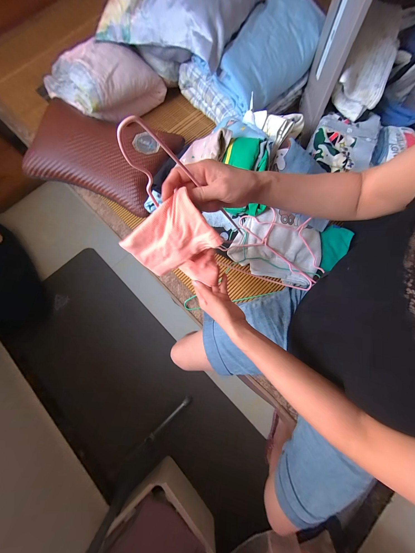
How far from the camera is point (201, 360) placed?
48.3 cm

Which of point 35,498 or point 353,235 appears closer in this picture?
point 353,235

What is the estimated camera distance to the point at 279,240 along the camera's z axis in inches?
20.63

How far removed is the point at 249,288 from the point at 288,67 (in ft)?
2.307

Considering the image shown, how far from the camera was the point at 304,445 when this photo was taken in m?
0.430

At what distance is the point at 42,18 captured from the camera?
3.075ft

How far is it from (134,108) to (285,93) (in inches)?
20.57

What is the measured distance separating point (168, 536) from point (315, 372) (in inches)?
36.98

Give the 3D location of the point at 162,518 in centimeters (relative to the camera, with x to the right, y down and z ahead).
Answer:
(-16.6, 89.3, 71.3)

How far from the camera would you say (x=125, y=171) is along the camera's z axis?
23.03 inches

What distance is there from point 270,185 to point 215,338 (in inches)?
14.00

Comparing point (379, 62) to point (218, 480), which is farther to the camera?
point (218, 480)

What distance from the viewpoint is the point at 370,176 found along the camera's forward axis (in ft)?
0.967

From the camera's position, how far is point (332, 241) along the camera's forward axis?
1.774ft

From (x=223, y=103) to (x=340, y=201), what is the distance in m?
0.535

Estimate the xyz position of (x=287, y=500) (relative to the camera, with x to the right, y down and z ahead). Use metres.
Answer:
(0.182, 0.512, 0.440)

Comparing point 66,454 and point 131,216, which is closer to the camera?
point 131,216

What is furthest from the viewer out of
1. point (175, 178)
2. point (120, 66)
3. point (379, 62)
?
point (120, 66)

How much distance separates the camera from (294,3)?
0.573m

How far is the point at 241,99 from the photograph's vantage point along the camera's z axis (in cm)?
57.1

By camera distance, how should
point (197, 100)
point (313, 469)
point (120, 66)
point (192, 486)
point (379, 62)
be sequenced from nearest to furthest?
point (313, 469) < point (379, 62) < point (120, 66) < point (197, 100) < point (192, 486)

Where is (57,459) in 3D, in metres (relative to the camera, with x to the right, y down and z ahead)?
(-0.672, 0.821, 0.866)

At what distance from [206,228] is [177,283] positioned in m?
0.337
